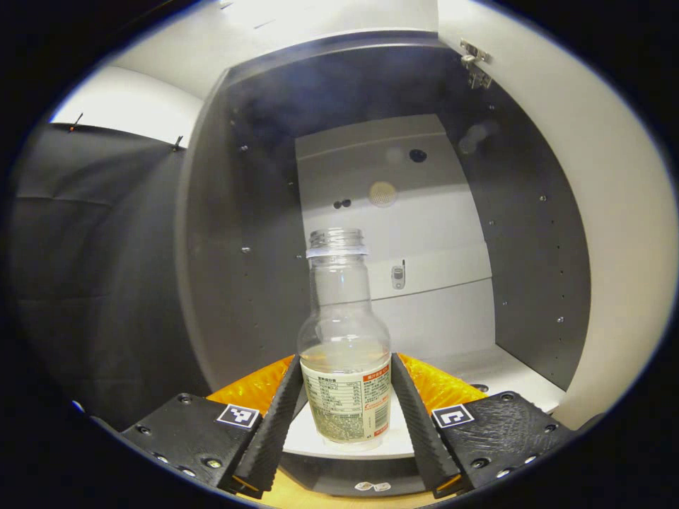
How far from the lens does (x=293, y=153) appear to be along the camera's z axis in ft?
1.516

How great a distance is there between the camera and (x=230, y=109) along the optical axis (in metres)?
0.229

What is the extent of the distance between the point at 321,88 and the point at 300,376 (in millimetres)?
443

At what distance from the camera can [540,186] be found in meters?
0.159

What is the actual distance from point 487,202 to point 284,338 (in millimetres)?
399

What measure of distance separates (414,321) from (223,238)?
33.8cm

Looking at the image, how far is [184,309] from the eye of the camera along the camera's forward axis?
0.153m

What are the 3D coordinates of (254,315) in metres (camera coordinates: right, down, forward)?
(-0.098, 0.079, 0.237)

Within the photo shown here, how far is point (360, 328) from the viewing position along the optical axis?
103mm

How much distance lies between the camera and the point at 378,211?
415 millimetres

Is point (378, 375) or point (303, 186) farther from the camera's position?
point (303, 186)

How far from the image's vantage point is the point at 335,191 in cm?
44.3

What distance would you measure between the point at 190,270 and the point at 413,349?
14.97 inches

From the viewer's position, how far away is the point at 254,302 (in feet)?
0.803

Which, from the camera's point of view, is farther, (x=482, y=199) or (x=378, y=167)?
(x=378, y=167)

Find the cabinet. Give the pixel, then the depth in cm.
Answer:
(242, 212), 25.4 cm

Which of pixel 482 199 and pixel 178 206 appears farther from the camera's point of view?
pixel 482 199

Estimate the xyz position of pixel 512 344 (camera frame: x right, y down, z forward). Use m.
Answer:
(0.283, 0.170, 0.263)
